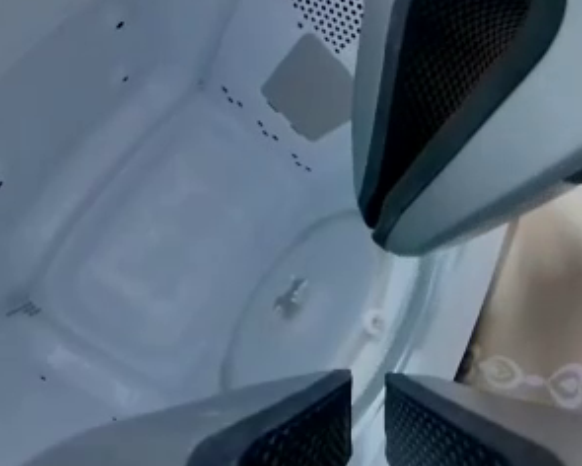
Measure the straight-line distance from the spot at x=206, y=12 to the spot at x=431, y=111. (in centimetres) 17.8cm.
Give me the depth of the spot at x=247, y=259. (in centimetres) 34.4cm.
Say the depth of the spot at x=273, y=174. (in centimetres) 35.4cm.
What's the distance between the spot at x=247, y=259 and the spot at x=273, y=174? (in centimetres) 10.3cm.
Next, the distance between the spot at x=221, y=83 and the spot at x=269, y=2. (in centimetres) 12.7cm.
